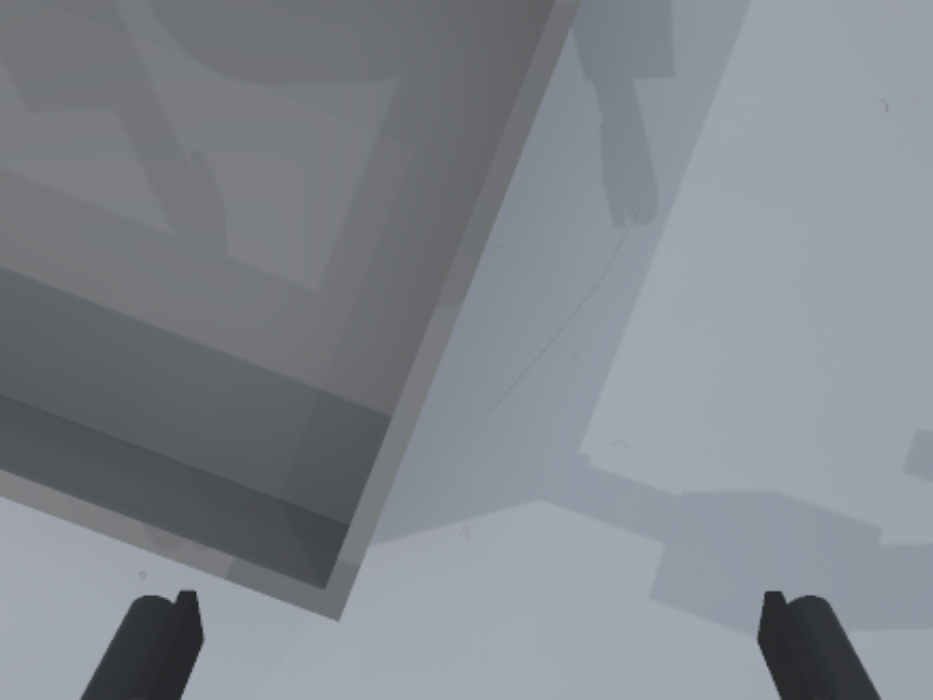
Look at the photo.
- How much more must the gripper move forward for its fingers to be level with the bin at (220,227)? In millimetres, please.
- 85 millimetres
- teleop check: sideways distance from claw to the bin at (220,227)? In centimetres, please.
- left 6 centimetres
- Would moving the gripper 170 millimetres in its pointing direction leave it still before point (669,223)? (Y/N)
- N
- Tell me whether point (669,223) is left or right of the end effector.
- right
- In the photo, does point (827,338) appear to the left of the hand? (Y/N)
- N
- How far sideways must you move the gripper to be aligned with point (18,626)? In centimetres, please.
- left 10 centimetres
